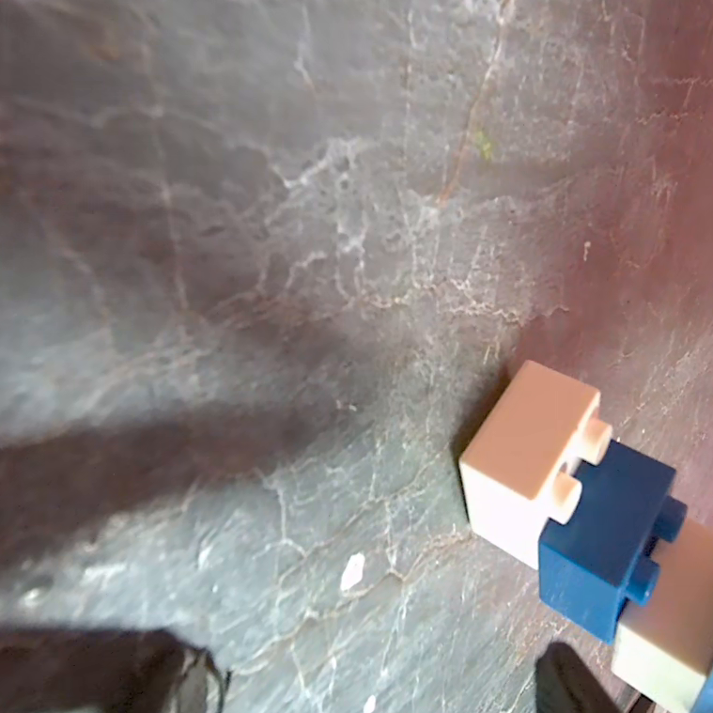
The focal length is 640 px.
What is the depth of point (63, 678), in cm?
8.0
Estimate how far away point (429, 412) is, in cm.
13.4
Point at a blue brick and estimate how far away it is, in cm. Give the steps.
Location: (596, 567)
Opposite edges: (565, 615), (655, 460)
Apparent span = √((655 − 565)² + (615 − 460)²) = 179 px
Physical span ≈ 4.1 cm
Depth = focal length × physical span ÷ apparent span = 640 × 4.1 ÷ 179 = 14.7 cm
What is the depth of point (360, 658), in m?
0.139
